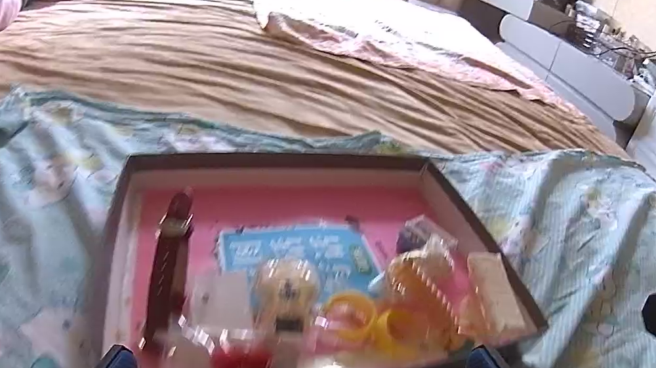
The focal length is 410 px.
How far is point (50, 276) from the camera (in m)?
0.26
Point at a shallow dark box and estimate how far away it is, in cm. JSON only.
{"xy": [470, 216], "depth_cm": 34.9}
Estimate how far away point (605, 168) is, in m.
0.58
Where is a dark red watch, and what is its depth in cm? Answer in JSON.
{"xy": [167, 262], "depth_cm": 22.1}
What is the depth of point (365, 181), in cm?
40.4
